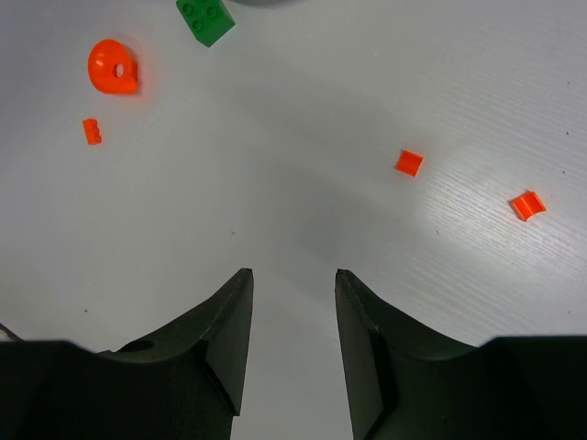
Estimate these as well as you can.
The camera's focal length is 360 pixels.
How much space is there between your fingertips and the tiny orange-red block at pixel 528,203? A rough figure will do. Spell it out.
Eight inches
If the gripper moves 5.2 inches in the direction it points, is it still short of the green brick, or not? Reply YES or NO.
YES
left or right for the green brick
Left
